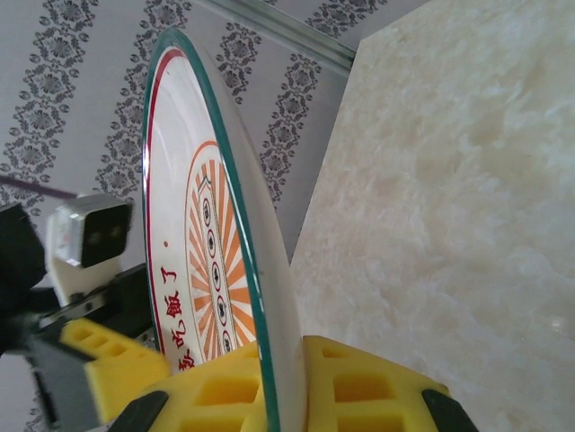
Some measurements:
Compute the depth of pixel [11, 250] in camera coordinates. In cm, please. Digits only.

25.6

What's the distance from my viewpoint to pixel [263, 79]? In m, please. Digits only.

0.679

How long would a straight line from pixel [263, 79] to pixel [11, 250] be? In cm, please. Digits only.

53.7

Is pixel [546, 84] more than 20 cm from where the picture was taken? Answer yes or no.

Yes

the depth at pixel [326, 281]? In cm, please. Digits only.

54.3

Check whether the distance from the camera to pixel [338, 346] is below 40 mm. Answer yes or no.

No

